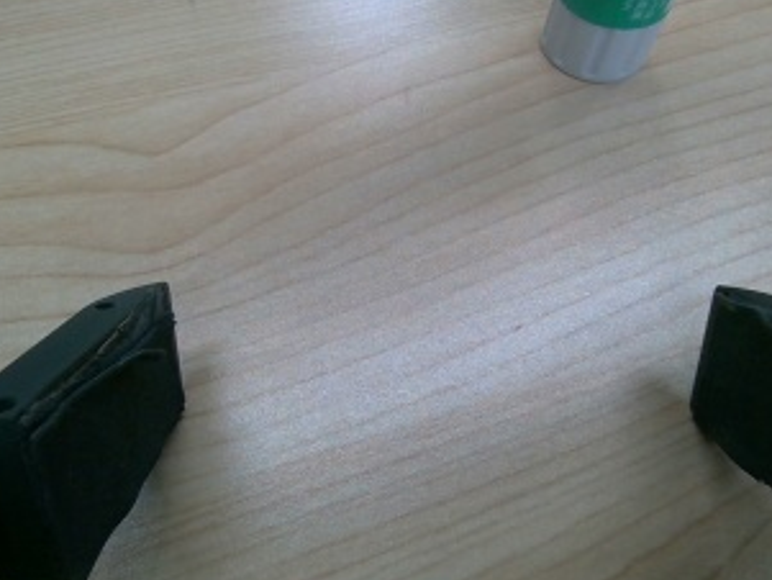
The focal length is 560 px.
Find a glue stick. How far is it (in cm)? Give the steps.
Location: (604, 24)
Endpoints: (542, 37), (655, 37)
Apparent span = 655 - 542 = 113 px
True span: about 2.4 cm
Distance from the camera = focal length * true span / apparent span = 560 * 2.4 / 113 = 11.9 cm
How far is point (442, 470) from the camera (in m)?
0.093
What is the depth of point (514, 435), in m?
0.096
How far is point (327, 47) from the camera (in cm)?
13.5
